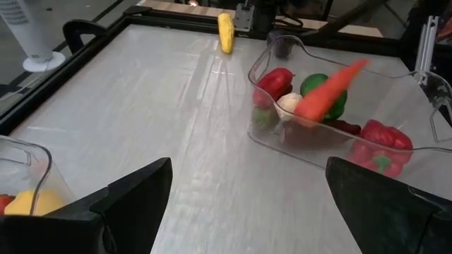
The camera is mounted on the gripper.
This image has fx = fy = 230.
To aim the arm at the green pepper at (x=314, y=80), jog it 121 millimetres to the right and 7 millimetres up.
The remaining forward travel before the fingers are even with the green pepper at (x=314, y=80) is 258 millimetres.
